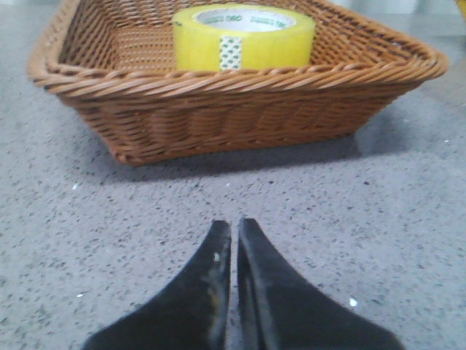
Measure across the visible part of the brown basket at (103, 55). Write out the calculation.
Real size: about 20.7 cm
Edges: (35, 82), (422, 82)
Size in pixels = 422 - 35 = 387 px
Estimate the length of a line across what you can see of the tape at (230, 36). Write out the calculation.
Real size: about 10.6 cm
Edges: (174, 38), (314, 33)
Size in pixels = sqrt((314 - 174)^2 + (38 - 33)^2) = 140 px
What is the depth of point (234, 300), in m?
0.11
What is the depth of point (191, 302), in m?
0.07
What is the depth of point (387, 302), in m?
0.15
